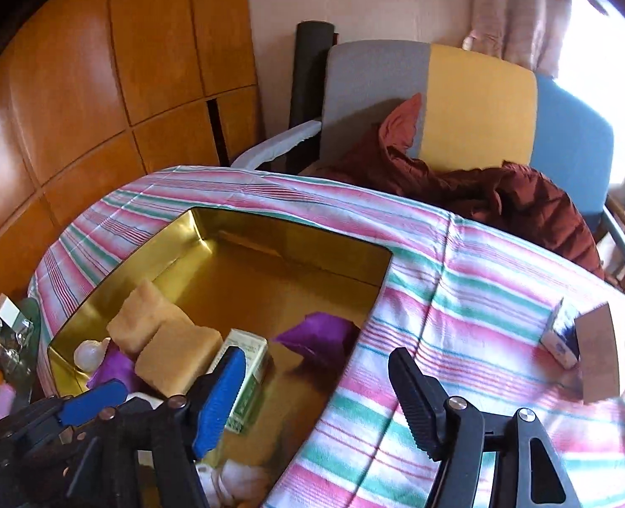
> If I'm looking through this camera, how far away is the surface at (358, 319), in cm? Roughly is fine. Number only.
22
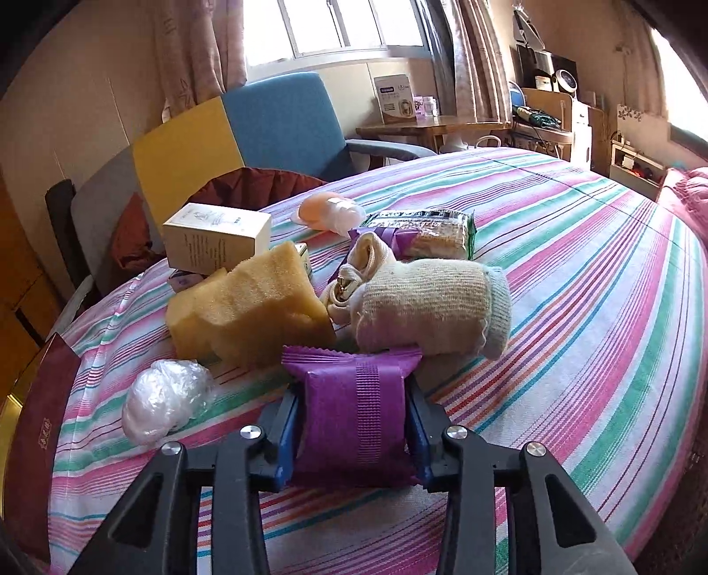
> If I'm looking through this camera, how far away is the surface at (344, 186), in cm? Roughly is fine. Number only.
40
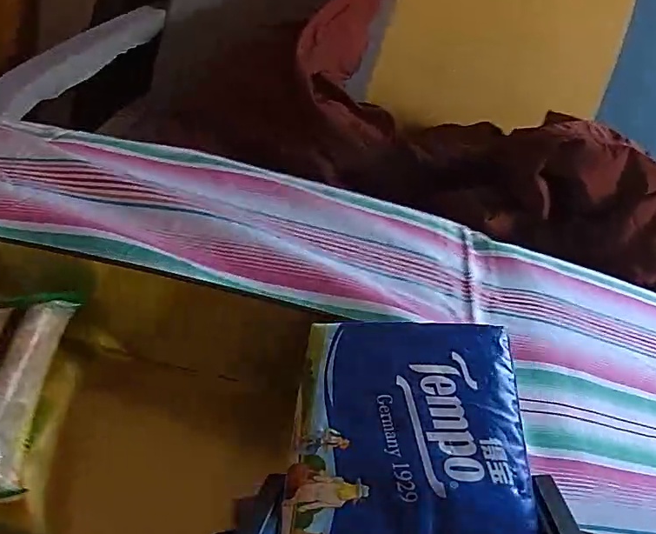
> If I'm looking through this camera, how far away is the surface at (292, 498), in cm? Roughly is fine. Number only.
10
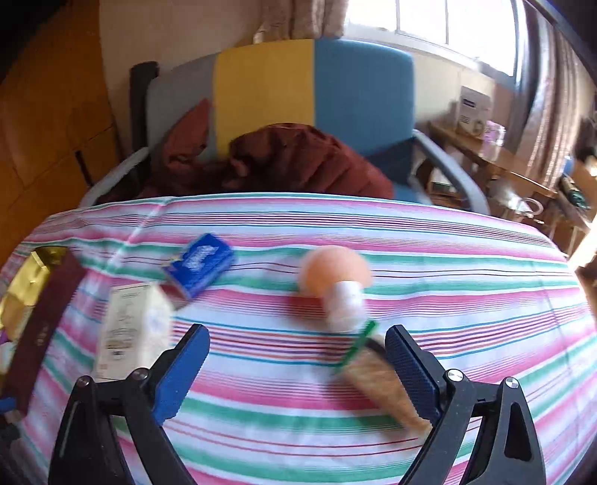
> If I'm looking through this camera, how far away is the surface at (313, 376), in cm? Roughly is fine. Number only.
17
